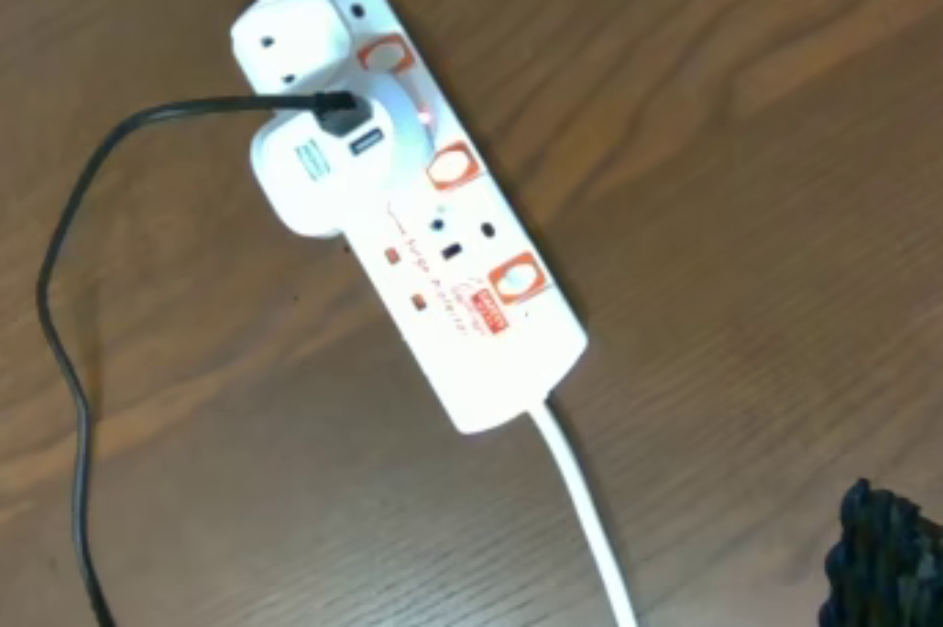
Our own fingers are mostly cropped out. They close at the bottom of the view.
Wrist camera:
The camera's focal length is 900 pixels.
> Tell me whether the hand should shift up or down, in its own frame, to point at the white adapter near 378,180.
Down.
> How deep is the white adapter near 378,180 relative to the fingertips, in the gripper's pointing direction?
~25.7 centimeters.
